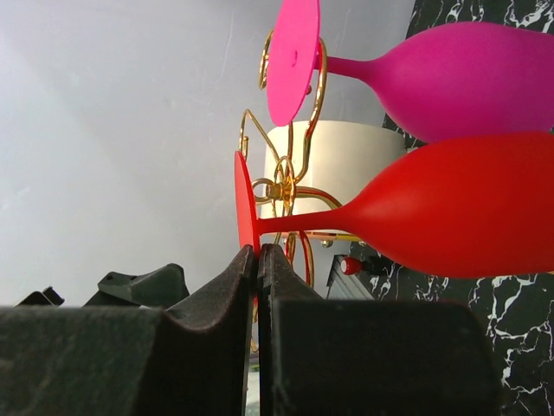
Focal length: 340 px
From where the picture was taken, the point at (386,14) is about 633 mm away.
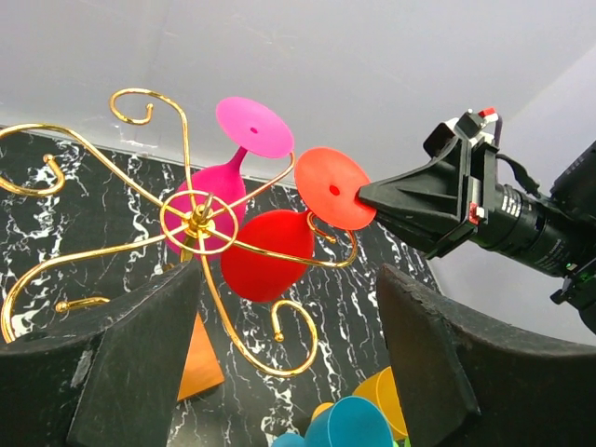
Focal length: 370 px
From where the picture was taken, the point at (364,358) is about 662 mm away.
